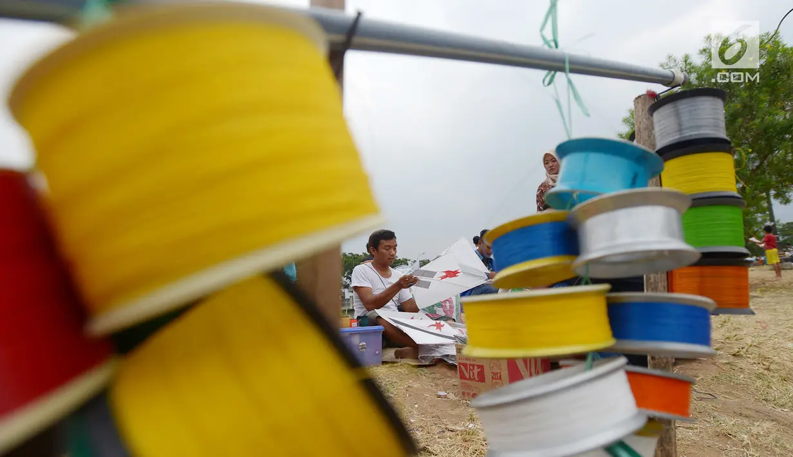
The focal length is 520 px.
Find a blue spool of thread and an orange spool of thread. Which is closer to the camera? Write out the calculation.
Blue spool of thread: pixel (600, 169), depth ≈ 52.1 cm
Orange spool of thread: pixel (716, 284), depth ≈ 77.6 cm
Comparison: 52.1 < 77.6
Answer: blue spool of thread
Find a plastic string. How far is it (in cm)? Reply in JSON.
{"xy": [556, 410], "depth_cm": 44.0}
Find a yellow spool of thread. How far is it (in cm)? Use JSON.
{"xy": [538, 322], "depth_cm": 48.2}
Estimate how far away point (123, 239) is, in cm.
27.3
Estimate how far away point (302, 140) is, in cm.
29.7
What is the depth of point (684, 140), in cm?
72.2
